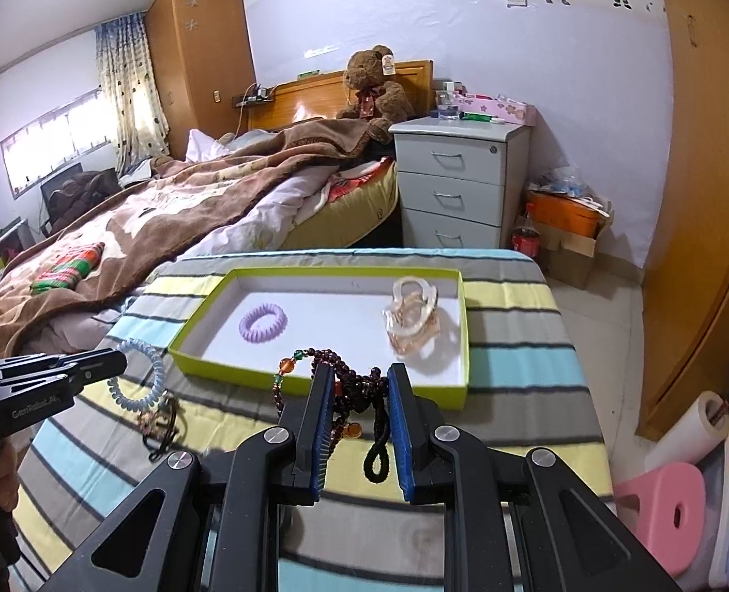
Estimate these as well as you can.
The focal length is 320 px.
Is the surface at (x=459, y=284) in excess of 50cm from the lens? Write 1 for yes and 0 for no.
0
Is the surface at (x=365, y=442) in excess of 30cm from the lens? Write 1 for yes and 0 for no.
0
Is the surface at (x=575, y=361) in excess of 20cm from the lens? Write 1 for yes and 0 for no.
1
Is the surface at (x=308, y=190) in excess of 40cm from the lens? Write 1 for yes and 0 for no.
1
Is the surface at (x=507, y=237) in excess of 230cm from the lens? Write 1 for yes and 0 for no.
0
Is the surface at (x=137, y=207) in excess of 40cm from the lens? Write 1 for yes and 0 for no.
1
